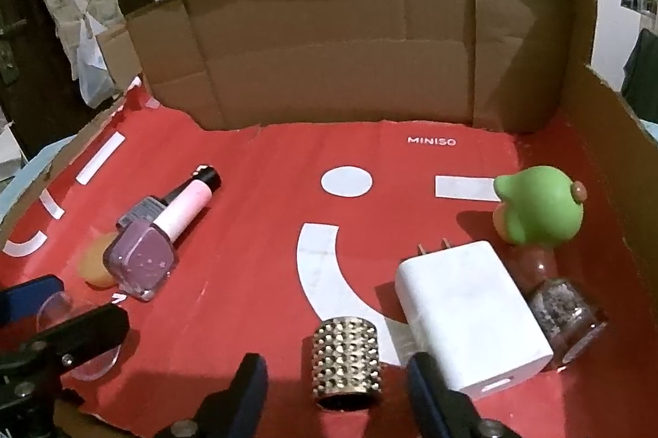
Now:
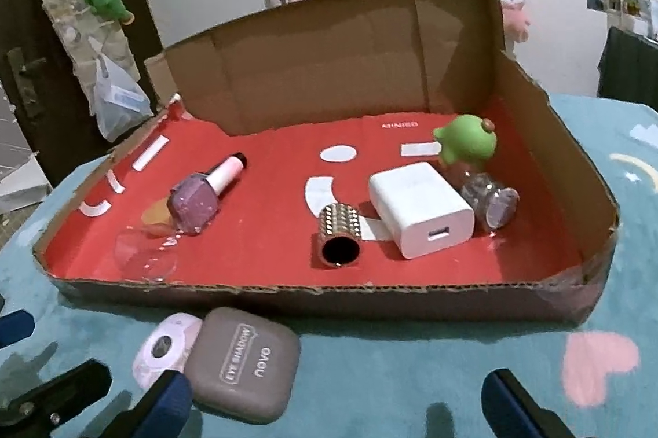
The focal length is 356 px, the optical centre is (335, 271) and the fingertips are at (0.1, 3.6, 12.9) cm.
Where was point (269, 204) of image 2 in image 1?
[245, 266]
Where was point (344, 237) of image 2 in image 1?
[356, 393]
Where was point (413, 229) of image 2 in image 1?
[467, 390]
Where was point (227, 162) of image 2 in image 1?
[190, 188]
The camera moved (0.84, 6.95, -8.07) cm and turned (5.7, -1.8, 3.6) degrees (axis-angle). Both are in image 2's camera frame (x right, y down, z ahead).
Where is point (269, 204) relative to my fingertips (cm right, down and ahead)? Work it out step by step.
Match in image 1: (245, 266)
Lens distortion: small
Corrected for the turn = (245, 266) rotated by (-5.7, 1.8, -3.6) degrees = (257, 307)
Parallax in y = 307 − 204 = 103 px
Pixels from centre = 307 − 271 = 36 px
Depth = (focal length × move down − pixels from centre × move ahead) ÷ parallax = (356 × 6.95 − 36 × (-8.07)) ÷ 103 = (2474.2 − (-290.52)) ÷ 103 = 2764.72 ÷ 103 = 26.8 cm
Right of the camera ≈ -5.1 cm
Down from the camera ≈ -5.2 cm
Offset = (right, down, depth) − fingertips = (-5.1, -5.2, 26.8) − (0.1, 3.6, 12.9) = (-5.2, -8.8, 13.9) cm
Would closing now pinch that exact spot? no
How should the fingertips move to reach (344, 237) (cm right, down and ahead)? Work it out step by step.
Match in image 1: (356, 393)
Lens distortion: small
Corrected for the turn = (356, 393) rotated by (-5.7, 1.8, -3.6) degrees = (377, 432)
Parallax in y = 432 − 237 = 195 px
Pixels from centre = 432 − 271 = 161 px
Depth = (focal length × move down − pixels from centre × move ahead) ÷ parallax = (356 × 6.95 − 161 × (-8.07)) ÷ 195 = (2474.2 − (-1299.27)) ÷ 195 = 3773.47 ÷ 195 = 19.4 cm
Right of the camera = (x − centre x) × depth ÷ focal length = (344 − 335) × 19.4 ÷ 356 = 0.5 cm
Down from the camera = (y − centre y) × depth ÷ focal length = (237 − 271) × 19.4 ÷ 356 = -1.9 cm
Offset = (right, down, depth) − fingertips = (0.5, -1.9, 19.4) − (0.1, 3.6, 12.9) = (0.4, -5.5, 6.5) cm
Would closing now pinch that exact spot? no
